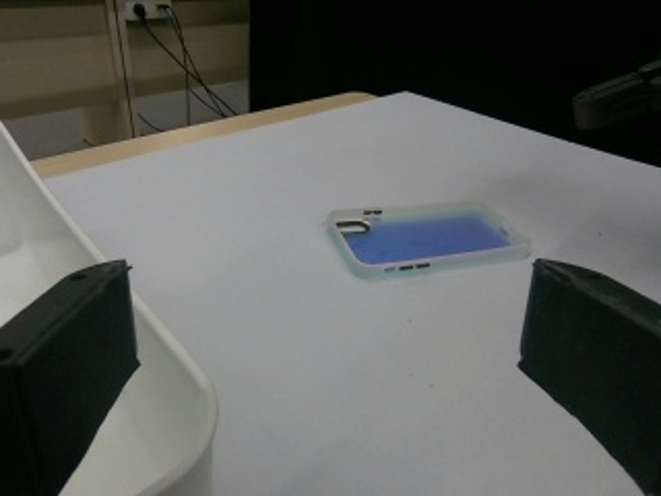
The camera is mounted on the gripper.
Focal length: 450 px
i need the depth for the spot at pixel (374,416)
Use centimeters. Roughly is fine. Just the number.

22

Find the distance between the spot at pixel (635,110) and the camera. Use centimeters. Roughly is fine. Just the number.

32

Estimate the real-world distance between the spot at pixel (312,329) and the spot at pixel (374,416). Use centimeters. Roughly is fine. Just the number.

6

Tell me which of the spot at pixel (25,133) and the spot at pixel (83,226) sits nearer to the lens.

spot at pixel (83,226)

